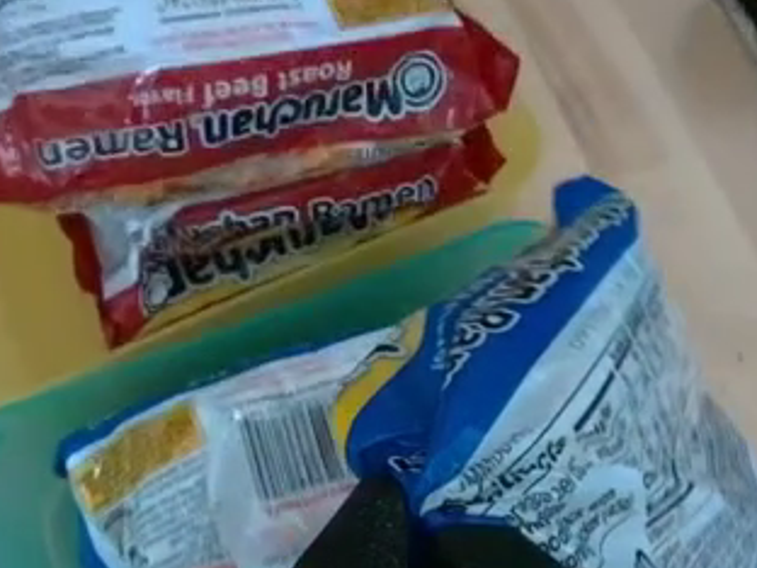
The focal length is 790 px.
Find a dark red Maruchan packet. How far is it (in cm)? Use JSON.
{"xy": [229, 243], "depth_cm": 21.6}
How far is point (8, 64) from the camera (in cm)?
18.5
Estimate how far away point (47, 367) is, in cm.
27.3
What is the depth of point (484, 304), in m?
0.113
